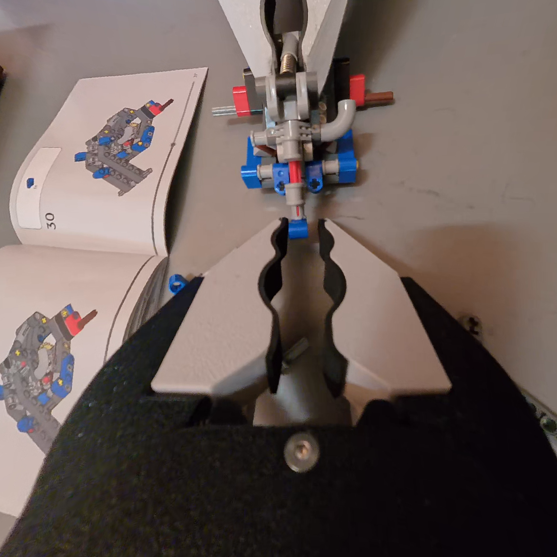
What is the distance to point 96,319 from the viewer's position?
6.15 inches

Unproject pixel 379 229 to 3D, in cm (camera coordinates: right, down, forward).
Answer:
(5.3, -2.6, 14.2)

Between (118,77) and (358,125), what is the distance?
0.585 feet

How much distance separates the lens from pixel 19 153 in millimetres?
218

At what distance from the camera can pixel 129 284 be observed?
162 millimetres

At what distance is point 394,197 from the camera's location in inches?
5.61

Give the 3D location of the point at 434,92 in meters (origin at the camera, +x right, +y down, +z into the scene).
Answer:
(0.088, -0.105, 0.145)

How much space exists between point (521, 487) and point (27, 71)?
36.3cm

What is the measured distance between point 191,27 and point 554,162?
24.6 cm

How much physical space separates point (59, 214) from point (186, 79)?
4.62 inches

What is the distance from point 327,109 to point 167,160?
0.097 metres

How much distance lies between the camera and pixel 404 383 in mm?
65

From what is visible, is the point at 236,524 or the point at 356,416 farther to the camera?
the point at 356,416

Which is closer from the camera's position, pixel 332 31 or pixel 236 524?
pixel 236 524

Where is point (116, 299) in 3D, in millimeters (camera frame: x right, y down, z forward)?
(-81, 9, 158)

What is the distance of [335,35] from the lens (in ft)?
0.373

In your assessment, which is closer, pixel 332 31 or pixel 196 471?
pixel 196 471

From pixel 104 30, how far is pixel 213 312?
272mm

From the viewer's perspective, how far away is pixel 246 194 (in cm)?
16.6

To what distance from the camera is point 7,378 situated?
16.6 centimetres

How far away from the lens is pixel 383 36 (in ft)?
0.522
